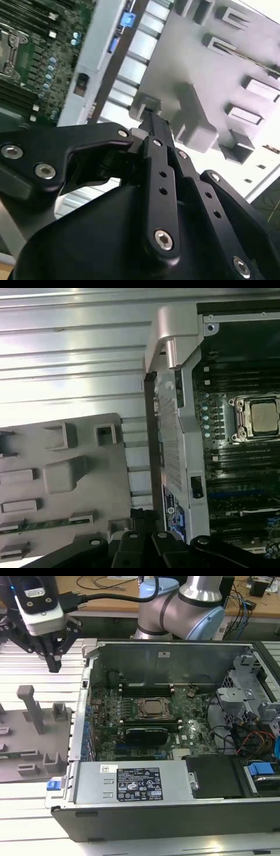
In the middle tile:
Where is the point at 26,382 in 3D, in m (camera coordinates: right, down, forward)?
(-0.186, -0.074, 0.368)

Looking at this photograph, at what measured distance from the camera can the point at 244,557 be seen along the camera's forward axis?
99 mm

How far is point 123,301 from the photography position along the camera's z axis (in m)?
0.39

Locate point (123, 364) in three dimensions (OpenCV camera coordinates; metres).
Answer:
(-0.027, -0.104, 0.380)

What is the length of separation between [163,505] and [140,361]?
23.3 cm

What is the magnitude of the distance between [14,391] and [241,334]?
13.26 inches

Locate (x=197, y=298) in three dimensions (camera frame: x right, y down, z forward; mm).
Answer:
(96, -216, 390)

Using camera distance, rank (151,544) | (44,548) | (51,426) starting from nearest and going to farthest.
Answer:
(151,544) < (51,426) < (44,548)

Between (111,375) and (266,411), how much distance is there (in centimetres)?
25.1

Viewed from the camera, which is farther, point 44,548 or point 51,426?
point 44,548

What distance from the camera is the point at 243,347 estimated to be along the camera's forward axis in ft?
1.05

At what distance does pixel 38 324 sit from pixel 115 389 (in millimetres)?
167

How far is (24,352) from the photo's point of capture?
0.37m

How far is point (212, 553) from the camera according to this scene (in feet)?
0.34

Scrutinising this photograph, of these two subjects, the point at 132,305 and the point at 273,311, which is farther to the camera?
the point at 132,305

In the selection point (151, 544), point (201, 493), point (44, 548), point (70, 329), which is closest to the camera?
point (151, 544)

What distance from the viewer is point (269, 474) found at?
1.206 ft

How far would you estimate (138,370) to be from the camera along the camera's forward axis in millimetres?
381

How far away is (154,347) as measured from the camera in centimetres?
24.0

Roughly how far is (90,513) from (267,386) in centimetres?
34.0

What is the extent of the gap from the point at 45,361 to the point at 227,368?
29.3 cm

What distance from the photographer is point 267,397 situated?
369 mm

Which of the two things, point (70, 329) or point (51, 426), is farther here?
point (70, 329)
